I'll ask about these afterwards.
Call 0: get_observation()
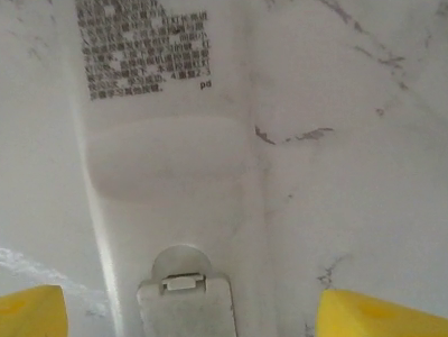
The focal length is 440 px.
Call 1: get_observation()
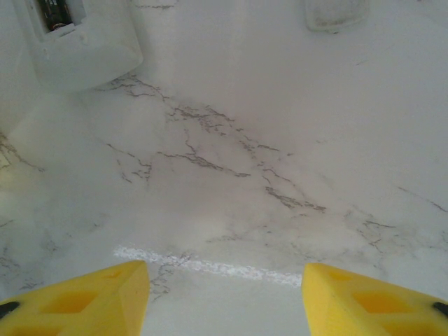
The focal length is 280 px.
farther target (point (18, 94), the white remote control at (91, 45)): point (18, 94)
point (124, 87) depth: 13.8 cm
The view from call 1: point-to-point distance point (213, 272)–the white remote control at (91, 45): 12.0 cm
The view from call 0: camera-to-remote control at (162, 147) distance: 11.4 cm
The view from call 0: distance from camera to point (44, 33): 12.4 cm
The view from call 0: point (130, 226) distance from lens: 11.9 cm
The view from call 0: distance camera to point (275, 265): 14.5 cm
